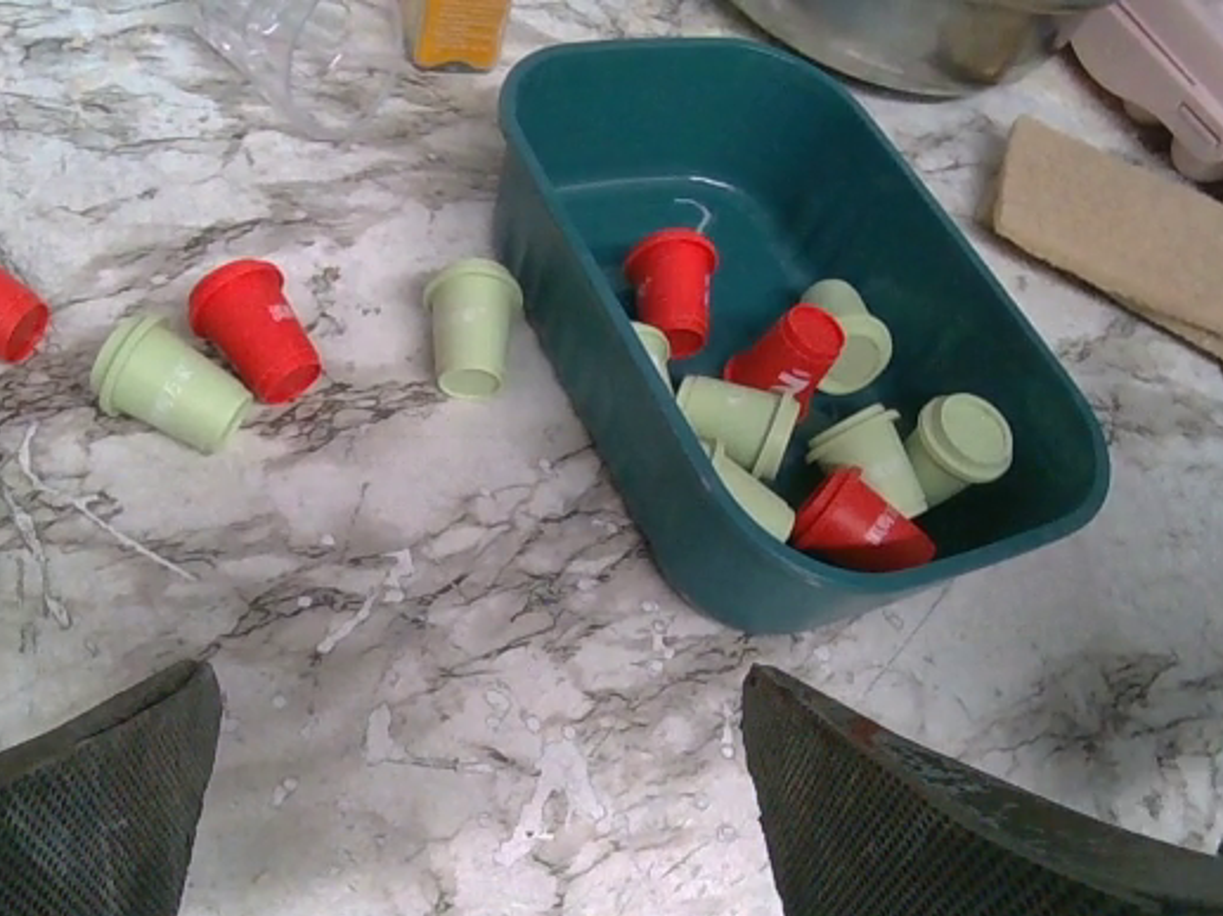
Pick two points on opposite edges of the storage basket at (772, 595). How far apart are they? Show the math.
Actual size ≈ 16.6 cm
Opposite edges: (575, 411), (949, 217)
Size in pixels = sqrt((949 - 575)^2 + (411 - 217)^2) = 421 px
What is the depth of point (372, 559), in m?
0.308
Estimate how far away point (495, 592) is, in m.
0.312
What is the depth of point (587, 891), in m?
0.273
